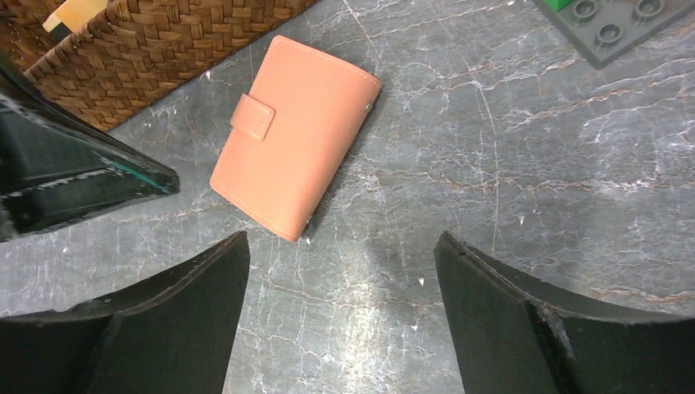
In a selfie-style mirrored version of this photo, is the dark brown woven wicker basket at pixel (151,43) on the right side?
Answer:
Yes.
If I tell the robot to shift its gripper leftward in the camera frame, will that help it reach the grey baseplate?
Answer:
No.
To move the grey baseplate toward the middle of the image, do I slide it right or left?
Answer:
Left.
